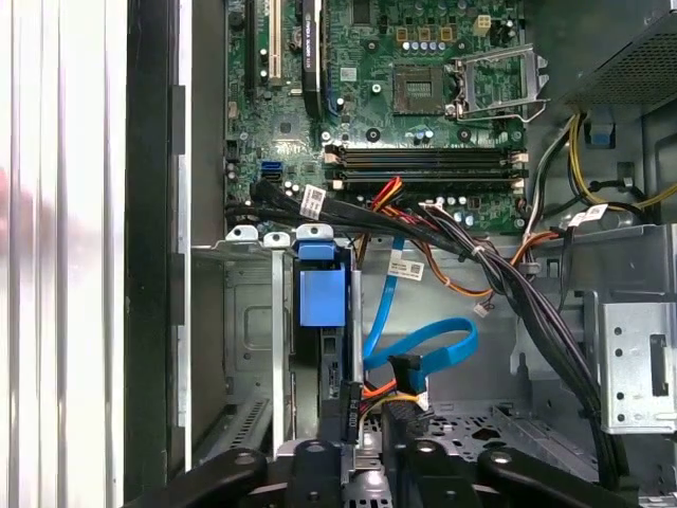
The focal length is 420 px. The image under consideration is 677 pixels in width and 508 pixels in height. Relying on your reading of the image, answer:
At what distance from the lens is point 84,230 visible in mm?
361

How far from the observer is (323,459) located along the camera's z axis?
0.344 feet

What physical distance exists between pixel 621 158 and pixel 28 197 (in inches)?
20.32

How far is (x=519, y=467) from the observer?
103mm

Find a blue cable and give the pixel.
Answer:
(422, 337)

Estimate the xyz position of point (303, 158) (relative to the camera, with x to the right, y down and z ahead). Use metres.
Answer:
(-0.027, -0.082, 0.345)

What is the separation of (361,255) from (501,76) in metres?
0.203

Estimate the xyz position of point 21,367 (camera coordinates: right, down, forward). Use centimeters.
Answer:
(-26.9, 9.3, 35.5)

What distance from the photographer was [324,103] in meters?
0.319

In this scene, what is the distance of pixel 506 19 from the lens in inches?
13.91

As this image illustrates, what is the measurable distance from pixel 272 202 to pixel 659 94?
0.294 meters

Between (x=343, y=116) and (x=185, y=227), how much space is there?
20.1cm

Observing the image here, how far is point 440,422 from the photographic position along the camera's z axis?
33.1 cm

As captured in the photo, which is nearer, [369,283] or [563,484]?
[563,484]

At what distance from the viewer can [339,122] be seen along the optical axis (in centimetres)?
34.7

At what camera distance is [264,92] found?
344mm

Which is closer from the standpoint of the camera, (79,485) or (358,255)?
(358,255)
